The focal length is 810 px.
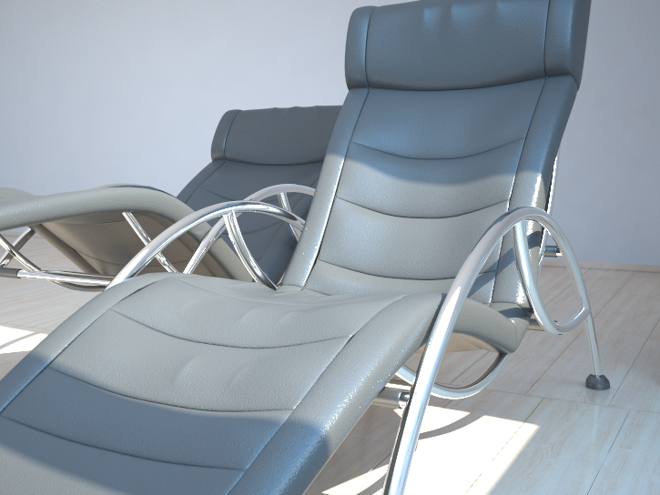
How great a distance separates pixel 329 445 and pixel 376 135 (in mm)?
1446

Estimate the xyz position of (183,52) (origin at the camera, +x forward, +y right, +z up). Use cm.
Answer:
(586, -108, 144)

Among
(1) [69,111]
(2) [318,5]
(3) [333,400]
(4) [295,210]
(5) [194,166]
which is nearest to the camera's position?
(3) [333,400]

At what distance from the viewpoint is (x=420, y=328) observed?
1353 mm

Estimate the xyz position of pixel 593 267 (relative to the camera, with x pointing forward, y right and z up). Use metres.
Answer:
(4.69, 1.51, -0.12)

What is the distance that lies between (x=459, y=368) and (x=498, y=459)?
0.78 meters

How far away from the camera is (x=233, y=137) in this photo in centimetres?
353

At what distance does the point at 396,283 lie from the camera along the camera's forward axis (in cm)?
216

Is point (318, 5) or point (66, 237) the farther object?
point (318, 5)

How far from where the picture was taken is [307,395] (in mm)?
1203

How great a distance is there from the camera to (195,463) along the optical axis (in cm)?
115

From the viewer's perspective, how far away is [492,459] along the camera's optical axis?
6.85 feet

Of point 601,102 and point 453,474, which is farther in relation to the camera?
point 601,102

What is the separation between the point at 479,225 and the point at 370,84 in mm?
691

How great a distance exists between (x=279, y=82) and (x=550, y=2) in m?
3.39

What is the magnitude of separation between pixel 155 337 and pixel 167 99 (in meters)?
4.77

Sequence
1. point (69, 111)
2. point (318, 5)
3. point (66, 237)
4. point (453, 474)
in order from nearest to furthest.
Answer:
point (453, 474)
point (66, 237)
point (318, 5)
point (69, 111)

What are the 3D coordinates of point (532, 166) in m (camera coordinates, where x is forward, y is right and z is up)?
(2.12, 0.53, 0.21)

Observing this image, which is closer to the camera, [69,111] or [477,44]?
[477,44]

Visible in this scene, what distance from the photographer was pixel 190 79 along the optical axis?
5.86 meters

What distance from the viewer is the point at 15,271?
258 cm

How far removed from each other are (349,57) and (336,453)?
1221 mm

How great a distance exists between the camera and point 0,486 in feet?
3.91
